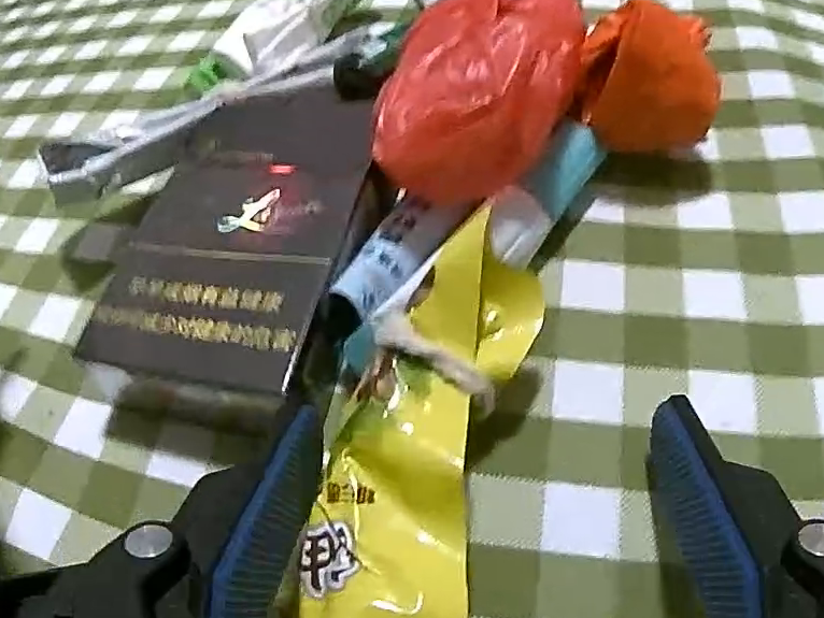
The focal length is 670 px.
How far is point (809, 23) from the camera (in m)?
0.223
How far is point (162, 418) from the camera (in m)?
0.128
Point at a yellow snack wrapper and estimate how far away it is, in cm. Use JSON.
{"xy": [383, 539], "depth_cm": 9.7}
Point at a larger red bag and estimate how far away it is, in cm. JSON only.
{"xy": [473, 102], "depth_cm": 13.0}
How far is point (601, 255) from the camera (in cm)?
15.4
